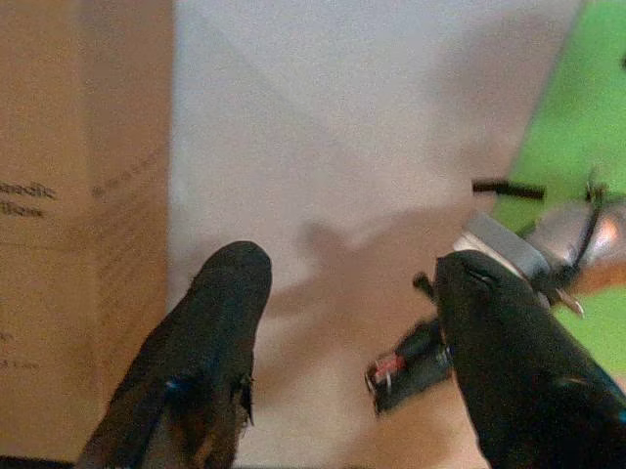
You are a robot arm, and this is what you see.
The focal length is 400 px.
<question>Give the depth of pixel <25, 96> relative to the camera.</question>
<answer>The camera is 23.3 centimeters from pixel <25, 96>.</answer>
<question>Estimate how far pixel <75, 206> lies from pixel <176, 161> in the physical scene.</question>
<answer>I'd say 18.3 centimeters.</answer>
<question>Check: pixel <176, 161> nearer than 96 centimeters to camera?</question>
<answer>Yep.</answer>
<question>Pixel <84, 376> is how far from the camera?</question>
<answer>Looks like 33.4 centimeters.</answer>
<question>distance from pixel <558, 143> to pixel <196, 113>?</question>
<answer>That's roughly 41.5 centimeters.</answer>
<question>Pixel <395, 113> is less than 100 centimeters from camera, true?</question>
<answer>Yep.</answer>
